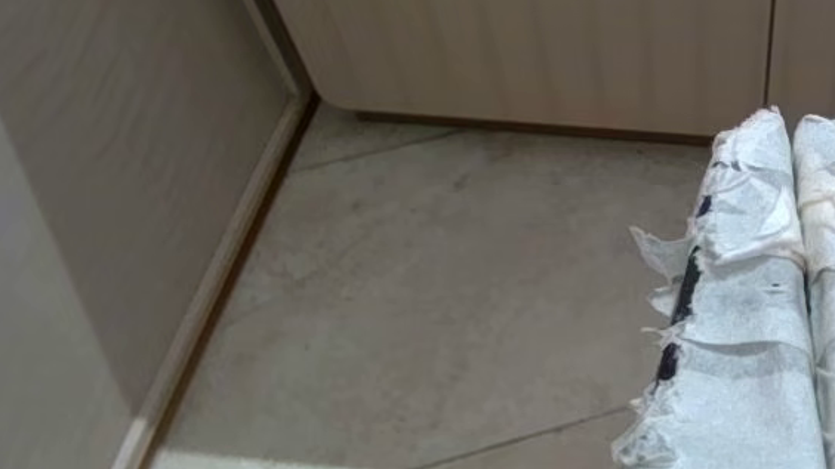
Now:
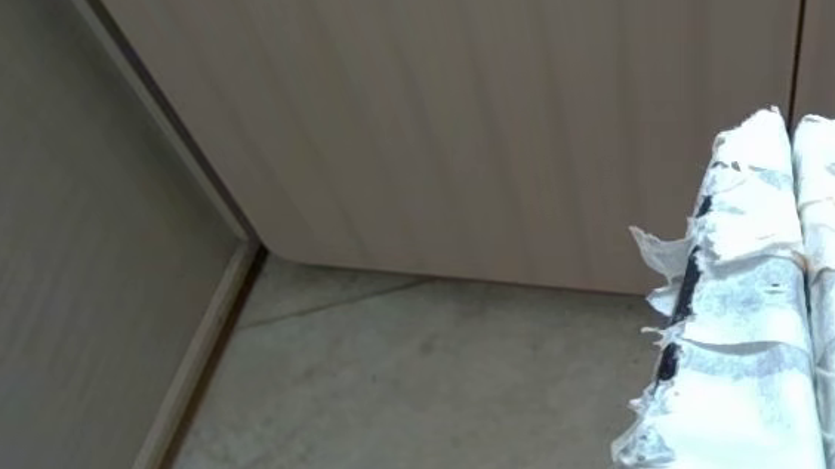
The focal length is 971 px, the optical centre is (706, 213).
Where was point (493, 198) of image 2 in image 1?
[522, 31]
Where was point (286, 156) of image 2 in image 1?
out of view
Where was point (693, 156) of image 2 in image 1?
out of view
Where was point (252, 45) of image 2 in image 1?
out of view
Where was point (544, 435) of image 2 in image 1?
[565, 253]
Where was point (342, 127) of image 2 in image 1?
out of view
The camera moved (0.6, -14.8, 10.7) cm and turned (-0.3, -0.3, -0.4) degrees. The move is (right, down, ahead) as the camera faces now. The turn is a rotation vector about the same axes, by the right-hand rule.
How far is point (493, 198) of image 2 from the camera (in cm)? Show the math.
Match in image 1: (522, 31)
Lens distortion: small
Corrected for the turn = (522, 31) rotated by (0.3, 0.3, 0.4) degrees = (528, 25)
Parallax in y = 25 − 198 = -173 px
Pixels from centre = 25 − 213 = -188 px
Depth = (focal length × move down − pixels from centre × move ahead) / parallax = (971 × (-14.8) − (-188) × 10.7) / (-173) = (-14370.8 − (-2011.6)) / (-173) = -12359.2 / (-173) = 71.4 cm
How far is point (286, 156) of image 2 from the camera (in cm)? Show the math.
Match in image 1: out of view, so can't triangulate
Depth by eye ≈ 69.1 cm
